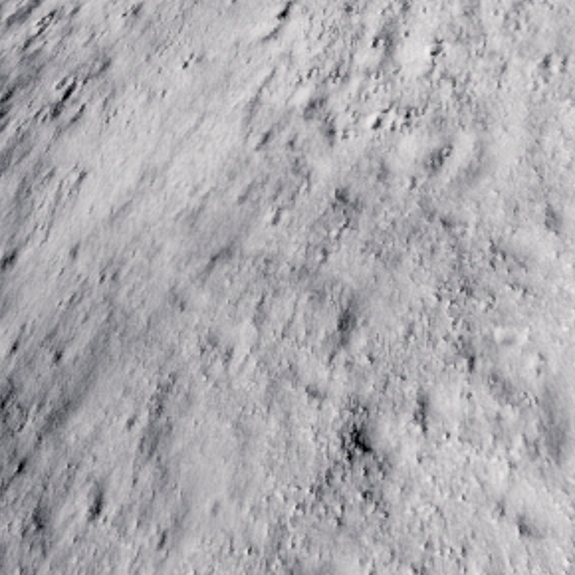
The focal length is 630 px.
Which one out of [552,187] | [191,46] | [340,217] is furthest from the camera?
[191,46]

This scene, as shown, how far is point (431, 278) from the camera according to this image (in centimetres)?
1144

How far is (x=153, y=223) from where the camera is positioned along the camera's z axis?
16.3 meters

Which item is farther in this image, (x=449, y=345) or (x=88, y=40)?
(x=88, y=40)

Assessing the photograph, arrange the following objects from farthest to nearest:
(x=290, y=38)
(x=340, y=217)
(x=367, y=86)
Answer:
(x=290, y=38) → (x=367, y=86) → (x=340, y=217)

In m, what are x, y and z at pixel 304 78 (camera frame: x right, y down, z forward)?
(0.53, -5.98, 17.52)

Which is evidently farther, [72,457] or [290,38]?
[290,38]

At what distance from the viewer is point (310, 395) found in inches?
436

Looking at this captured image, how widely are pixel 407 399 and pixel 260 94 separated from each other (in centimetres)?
1102

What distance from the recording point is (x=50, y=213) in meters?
18.5

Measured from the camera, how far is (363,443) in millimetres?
10075

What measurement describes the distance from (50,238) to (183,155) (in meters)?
4.12

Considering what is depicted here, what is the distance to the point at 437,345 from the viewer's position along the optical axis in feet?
34.5

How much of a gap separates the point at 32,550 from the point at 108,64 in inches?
681

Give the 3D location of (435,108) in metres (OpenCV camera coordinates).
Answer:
(3.50, -4.24, 14.24)

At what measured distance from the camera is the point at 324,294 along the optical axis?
1239 cm

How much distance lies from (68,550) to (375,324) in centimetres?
618

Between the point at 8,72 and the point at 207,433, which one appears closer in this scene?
the point at 207,433

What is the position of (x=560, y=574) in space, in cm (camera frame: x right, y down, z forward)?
(329, 338, 763)

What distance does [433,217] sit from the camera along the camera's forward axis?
12317mm

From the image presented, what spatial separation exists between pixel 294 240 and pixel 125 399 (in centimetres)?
458

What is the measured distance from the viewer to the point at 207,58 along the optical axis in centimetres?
2054

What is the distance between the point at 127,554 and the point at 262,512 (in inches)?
89.0
